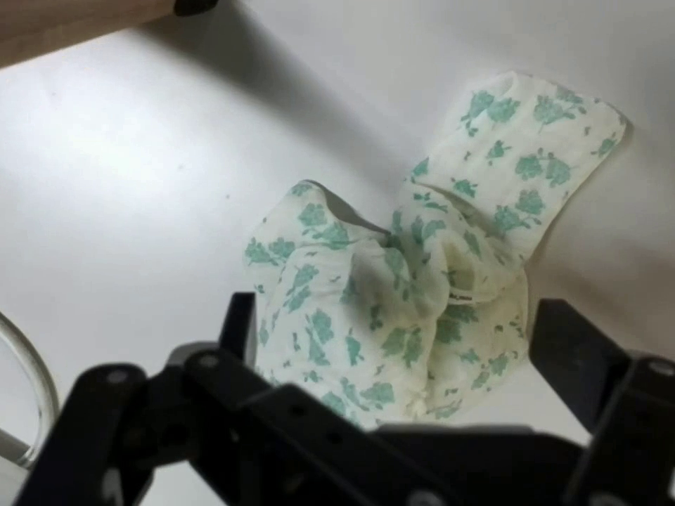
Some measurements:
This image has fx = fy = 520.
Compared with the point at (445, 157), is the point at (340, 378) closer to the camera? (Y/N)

Y

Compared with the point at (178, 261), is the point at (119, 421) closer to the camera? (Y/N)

Y

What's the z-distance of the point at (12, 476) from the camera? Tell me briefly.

About 0.31m.

